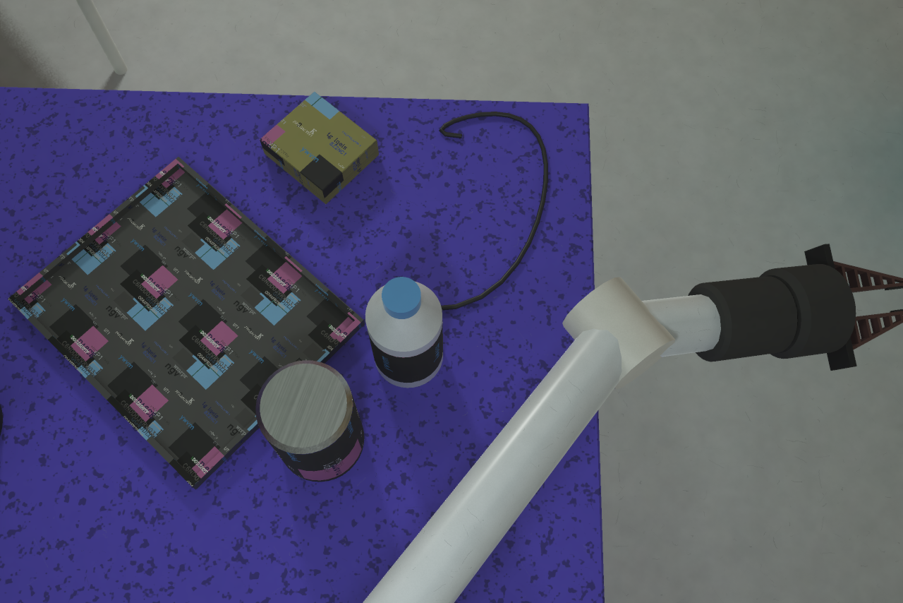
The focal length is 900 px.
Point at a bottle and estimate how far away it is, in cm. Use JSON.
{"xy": [405, 332], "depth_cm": 70.7}
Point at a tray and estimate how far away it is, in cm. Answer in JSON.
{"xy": [183, 316], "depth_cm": 82.9}
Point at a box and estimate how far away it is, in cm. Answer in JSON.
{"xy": [319, 147], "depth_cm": 87.1}
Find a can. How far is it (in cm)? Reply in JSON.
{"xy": [311, 420], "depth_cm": 68.1}
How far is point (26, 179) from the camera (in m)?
0.89
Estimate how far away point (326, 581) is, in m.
0.74
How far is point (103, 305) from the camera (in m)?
0.83
